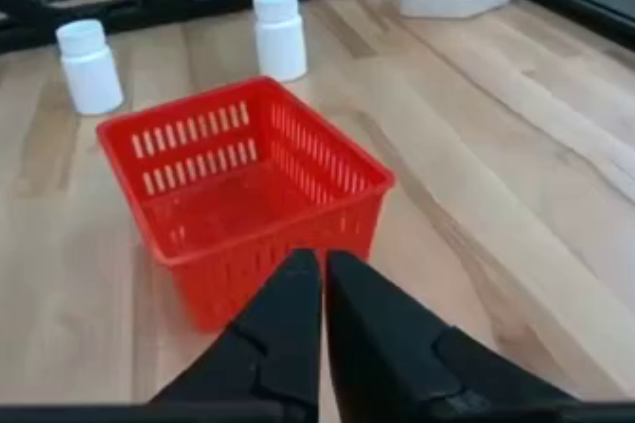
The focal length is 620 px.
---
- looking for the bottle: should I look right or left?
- Left
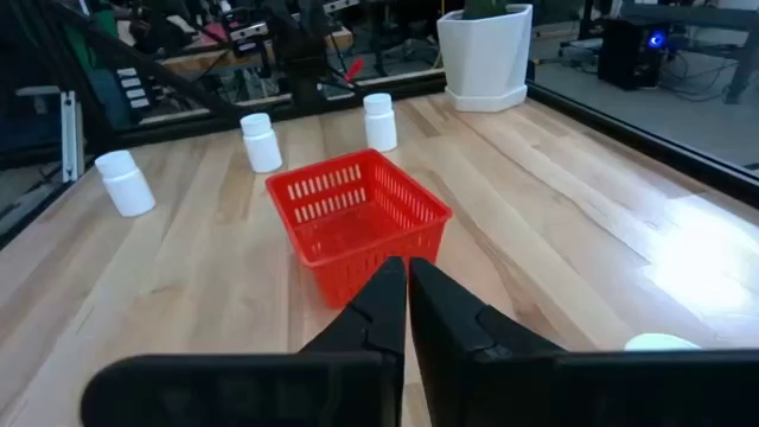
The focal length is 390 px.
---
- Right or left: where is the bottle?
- Left
